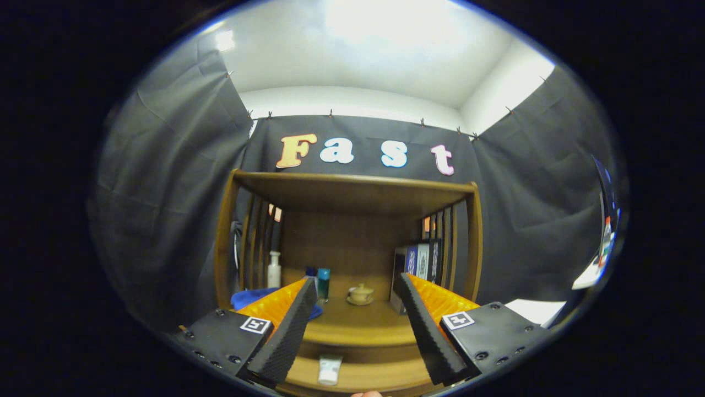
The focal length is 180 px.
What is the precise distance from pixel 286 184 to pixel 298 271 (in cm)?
44.1

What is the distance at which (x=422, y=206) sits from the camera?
1.741 feet

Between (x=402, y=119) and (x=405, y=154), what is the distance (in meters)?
0.51

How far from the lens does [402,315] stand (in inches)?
17.66

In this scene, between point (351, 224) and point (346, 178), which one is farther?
point (351, 224)

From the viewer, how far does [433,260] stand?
0.48 m

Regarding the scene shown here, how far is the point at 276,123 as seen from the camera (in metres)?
1.34

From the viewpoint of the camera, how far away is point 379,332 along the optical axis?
0.34 metres

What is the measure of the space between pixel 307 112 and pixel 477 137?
1.62m

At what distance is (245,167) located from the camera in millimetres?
1219

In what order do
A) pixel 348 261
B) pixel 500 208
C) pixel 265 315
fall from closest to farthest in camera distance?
1. pixel 265 315
2. pixel 348 261
3. pixel 500 208

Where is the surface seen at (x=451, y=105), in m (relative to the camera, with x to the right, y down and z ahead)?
(1.357, -1.661, 1.960)

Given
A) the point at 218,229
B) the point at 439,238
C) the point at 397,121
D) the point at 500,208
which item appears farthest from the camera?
the point at 397,121

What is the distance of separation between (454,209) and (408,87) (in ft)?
7.45

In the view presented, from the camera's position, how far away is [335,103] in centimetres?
170.9

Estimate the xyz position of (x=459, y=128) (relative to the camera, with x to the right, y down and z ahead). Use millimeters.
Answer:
(954, -829, 1355)

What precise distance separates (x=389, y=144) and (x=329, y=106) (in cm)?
101.9

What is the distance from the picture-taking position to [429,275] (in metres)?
0.47

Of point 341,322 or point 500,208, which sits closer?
point 341,322

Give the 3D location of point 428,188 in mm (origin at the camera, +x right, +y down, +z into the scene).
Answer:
(160, -45, 381)

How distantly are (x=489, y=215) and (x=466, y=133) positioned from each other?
2.862 feet

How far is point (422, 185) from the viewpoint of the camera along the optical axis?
378mm

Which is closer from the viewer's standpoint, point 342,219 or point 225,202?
point 225,202
